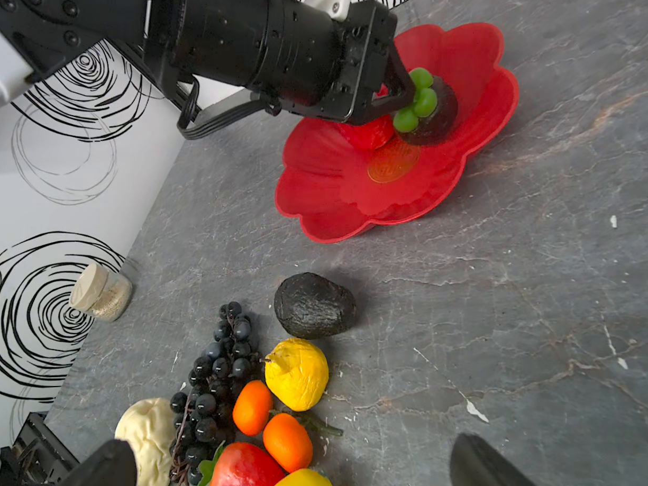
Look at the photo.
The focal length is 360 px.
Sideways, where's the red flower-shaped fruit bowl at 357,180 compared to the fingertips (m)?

Right: 0.081 meters.

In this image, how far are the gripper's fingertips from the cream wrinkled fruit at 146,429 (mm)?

315 millimeters.

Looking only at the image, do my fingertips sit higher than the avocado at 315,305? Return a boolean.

False.

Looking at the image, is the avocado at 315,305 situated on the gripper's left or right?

Right.

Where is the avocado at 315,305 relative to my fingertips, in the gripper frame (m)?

Right: 0.023 meters / down: 0.085 meters / forward: 0.186 meters.

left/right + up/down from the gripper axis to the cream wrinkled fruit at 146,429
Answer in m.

Left: 0.141 meters / down: 0.217 meters.

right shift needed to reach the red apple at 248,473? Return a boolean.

False

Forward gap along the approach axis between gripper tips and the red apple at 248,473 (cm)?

11.2 centimeters.

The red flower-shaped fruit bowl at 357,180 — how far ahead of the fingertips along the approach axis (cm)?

33.9 centimeters.

